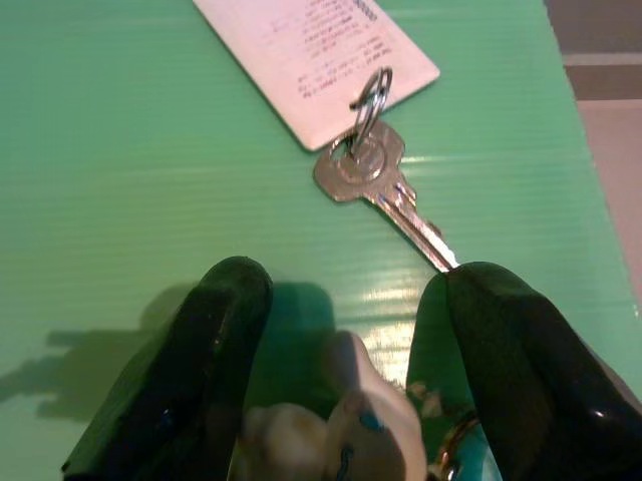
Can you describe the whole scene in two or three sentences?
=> A silver metal key on a ring lies on a shiny green surface, attached to a pale tag with printed text. Two dark gripper fingers reach in from the bottom of the view. Between them is a cream-colored, rounded figurine-like object with small bluish marks.
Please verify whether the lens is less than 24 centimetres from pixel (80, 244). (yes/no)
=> yes
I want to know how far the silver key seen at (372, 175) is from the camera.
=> about 12.0 centimetres
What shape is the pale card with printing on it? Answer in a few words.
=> Rectangular with rounded corners
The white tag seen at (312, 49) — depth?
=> about 13.6 centimetres
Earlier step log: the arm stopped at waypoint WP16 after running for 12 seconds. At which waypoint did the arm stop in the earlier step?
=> The arm stopped at waypoint WP16.
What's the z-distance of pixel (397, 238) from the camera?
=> about 11.8 centimetres
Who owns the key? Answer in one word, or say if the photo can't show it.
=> Can't tell; the photo doesn't show who owns it.
